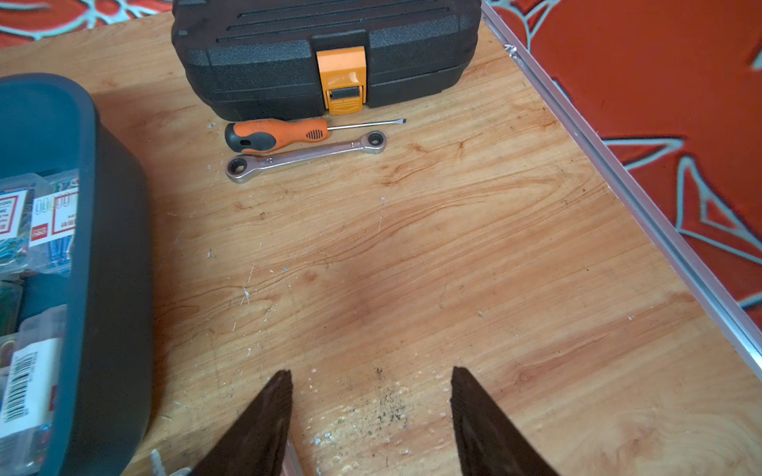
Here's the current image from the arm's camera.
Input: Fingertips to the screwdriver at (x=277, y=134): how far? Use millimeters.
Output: I'd put it at 198 millimeters.
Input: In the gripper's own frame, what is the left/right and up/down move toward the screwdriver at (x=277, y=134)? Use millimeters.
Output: Move the gripper 83 millimeters to the left and 57 millimeters up.
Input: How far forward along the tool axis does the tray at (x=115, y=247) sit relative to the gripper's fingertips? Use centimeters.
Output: About 6.7 centimeters along the axis.
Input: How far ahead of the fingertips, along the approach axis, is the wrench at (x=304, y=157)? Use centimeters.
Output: Close to 17.3 centimeters.
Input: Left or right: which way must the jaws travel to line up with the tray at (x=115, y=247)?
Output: The answer is left.
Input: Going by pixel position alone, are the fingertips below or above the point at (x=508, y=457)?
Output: In the camera image, the fingertips are above the point at (x=508, y=457).
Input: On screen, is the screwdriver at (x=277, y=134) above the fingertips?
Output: Yes.
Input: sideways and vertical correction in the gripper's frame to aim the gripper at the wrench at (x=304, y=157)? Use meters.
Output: To line the gripper up with the wrench at (x=304, y=157) in its own frame, it should move 0.062 meters to the left and 0.039 meters up.
